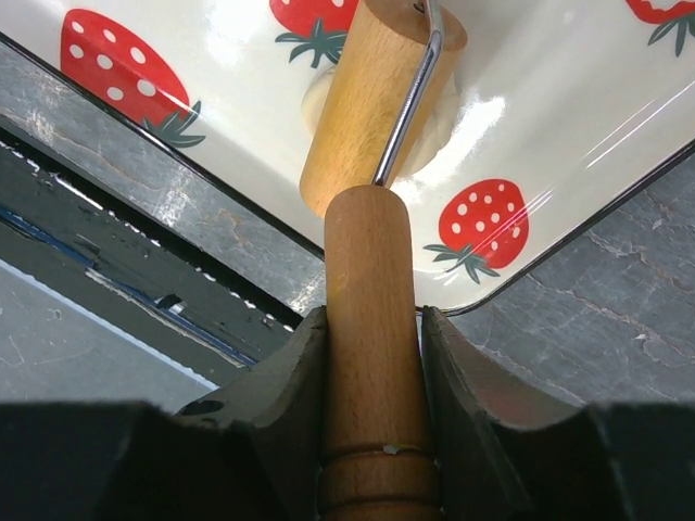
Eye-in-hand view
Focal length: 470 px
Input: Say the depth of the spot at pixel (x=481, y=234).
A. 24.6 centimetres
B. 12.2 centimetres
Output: A
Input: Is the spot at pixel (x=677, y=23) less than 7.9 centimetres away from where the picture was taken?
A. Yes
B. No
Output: B
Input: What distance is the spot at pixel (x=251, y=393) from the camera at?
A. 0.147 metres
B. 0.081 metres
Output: B
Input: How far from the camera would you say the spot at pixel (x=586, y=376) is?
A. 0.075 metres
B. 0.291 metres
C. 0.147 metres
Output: B
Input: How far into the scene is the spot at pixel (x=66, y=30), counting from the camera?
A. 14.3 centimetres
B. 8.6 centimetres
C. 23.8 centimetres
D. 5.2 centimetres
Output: C
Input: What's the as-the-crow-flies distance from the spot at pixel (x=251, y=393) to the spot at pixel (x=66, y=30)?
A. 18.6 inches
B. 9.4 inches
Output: B
